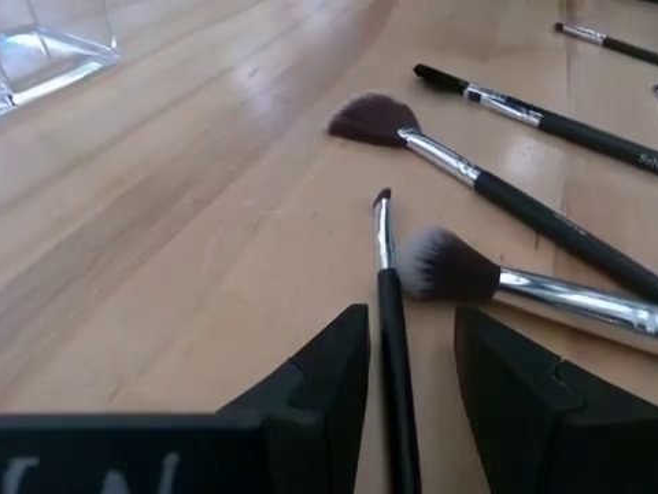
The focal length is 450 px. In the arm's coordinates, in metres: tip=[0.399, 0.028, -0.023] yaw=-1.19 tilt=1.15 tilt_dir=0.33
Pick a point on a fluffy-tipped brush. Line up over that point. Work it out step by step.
Fluffy-tipped brush: at (446, 272)
Going straight down, the gripper lands at: (412, 331)
Error right in the image ≈ 0.009 m
Error up in the image ≈ 0.014 m
Image right, in the arm's axes = (cos(yaw), sin(yaw)) = (cos(-1.19), sin(-1.19)) = (0.372, -0.928)
Image up, in the arm's axes = (-sin(yaw), cos(yaw)) = (0.928, 0.372)
Move = error right × image right + error up × image up = 0.009 × (0.372, -0.928) + 0.014 × (0.928, 0.372) = (0.016, -0.003) m
New position = tip + move = (0.399, 0.028) + (0.016, -0.003) = (0.415, 0.025) m
Length of the move = √(0.016² + (-0.003)²) = 0.016 m
Already lined up (within 0.02 m)? 0.016 < 0.02, so yes
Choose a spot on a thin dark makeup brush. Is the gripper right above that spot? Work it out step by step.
Thin dark makeup brush: at (376, 121)
Going straight down, the gripper lands at: (412, 331)
Error right in the image ≈ -0.009 m
Error up in the image ≈ 0.090 m
Image right, in the arm's axes = (cos(yaw), sin(yaw)) = (cos(-1.19), sin(-1.19)) = (0.372, -0.928)
Image up, in the arm's axes = (-sin(yaw), cos(yaw)) = (0.928, 0.372)
Move = error right × image right + error up × image up = -0.009 × (0.372, -0.928) + 0.090 × (0.928, 0.372) = (0.080, 0.042) m
New position = tip + move = (0.399, 0.028) + (0.080, 0.042) = (0.479, 0.070) m
Length of the move = √(0.080² + 0.042²) = 0.090 m
Lined up (within 0.02 m)? 0.090 ≥ 0.02, so no
